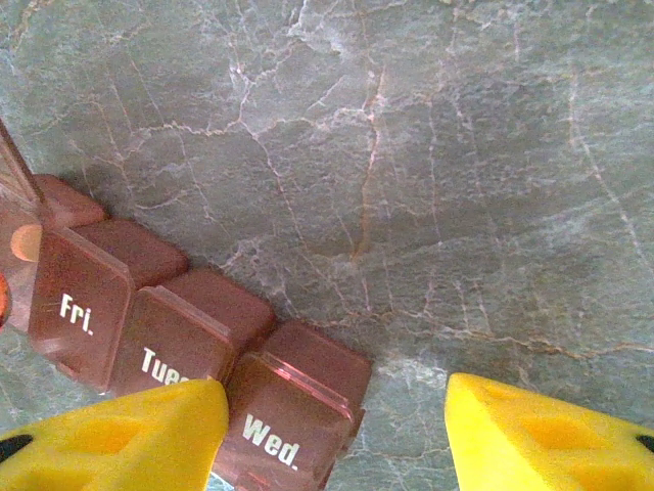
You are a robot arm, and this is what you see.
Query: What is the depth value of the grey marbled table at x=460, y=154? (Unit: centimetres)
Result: 8.3 cm
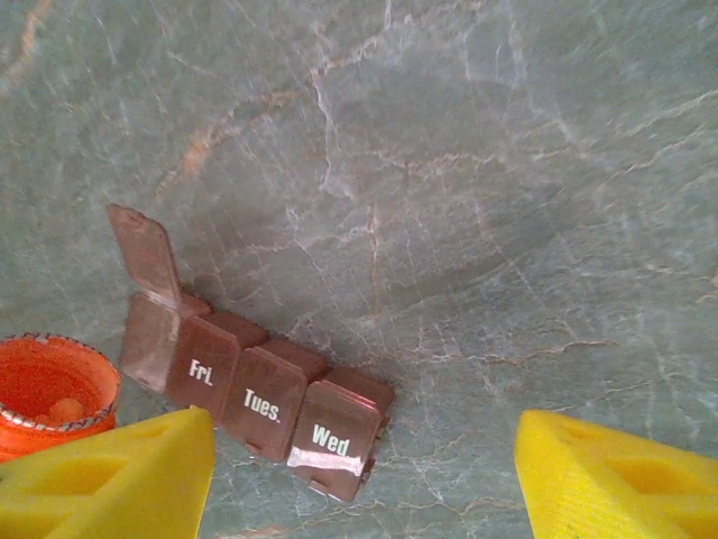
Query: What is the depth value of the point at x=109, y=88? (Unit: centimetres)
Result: 19.8 cm
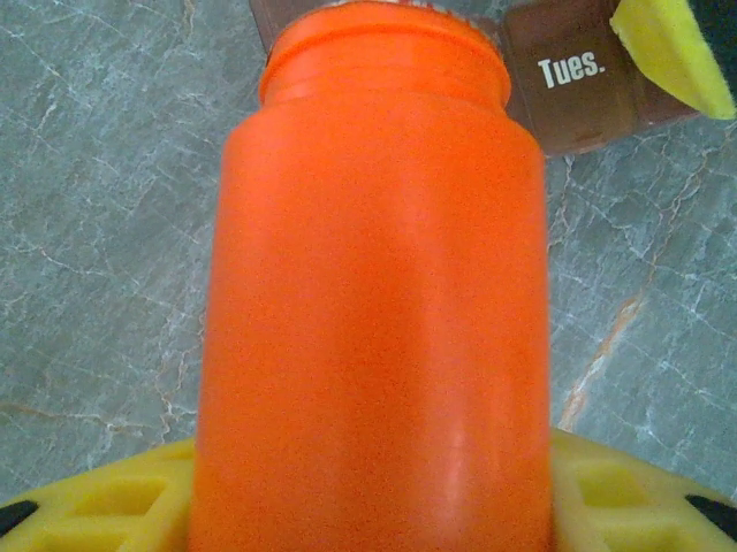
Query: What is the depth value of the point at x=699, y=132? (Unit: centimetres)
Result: 13.9 cm
